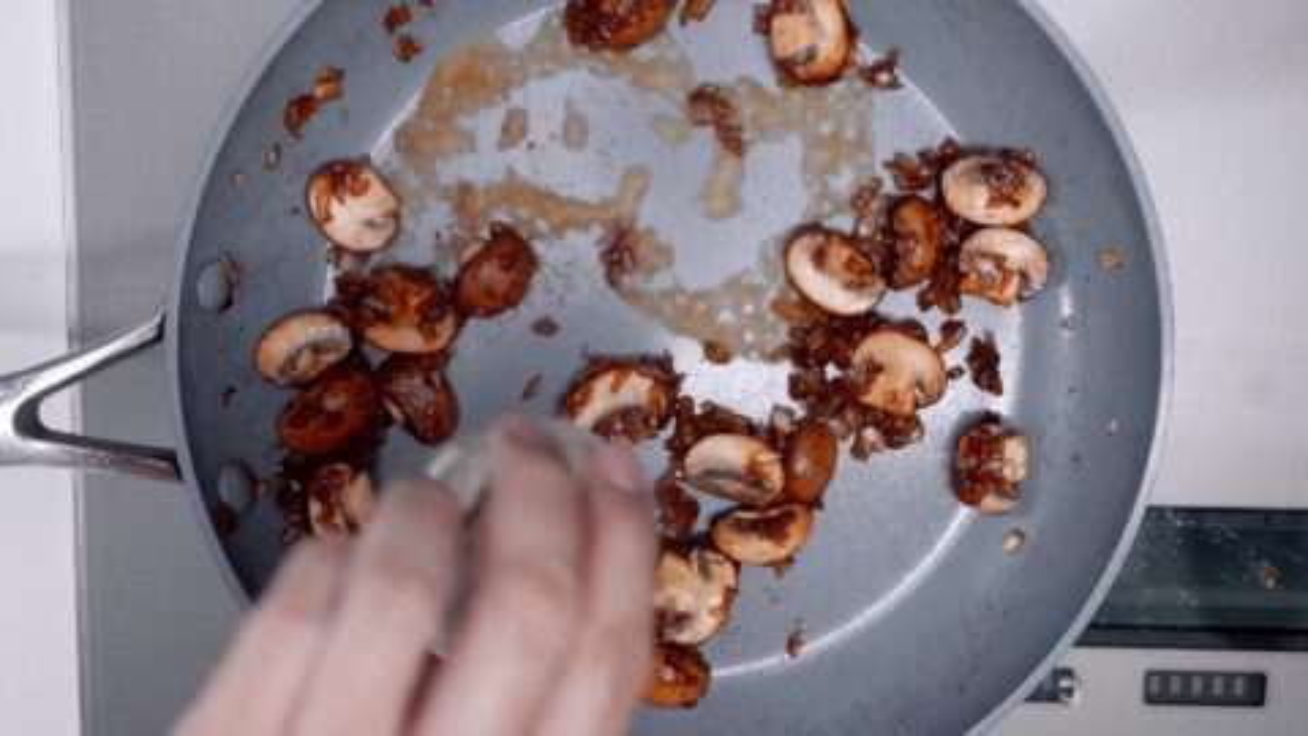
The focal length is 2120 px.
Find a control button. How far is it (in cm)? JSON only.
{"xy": [1205, 688], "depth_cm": 66.1}
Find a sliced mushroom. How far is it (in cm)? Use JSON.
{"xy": [622, 399], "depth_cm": 63.4}
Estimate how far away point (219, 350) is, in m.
0.619
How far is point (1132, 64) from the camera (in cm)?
63.4
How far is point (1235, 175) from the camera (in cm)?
63.8
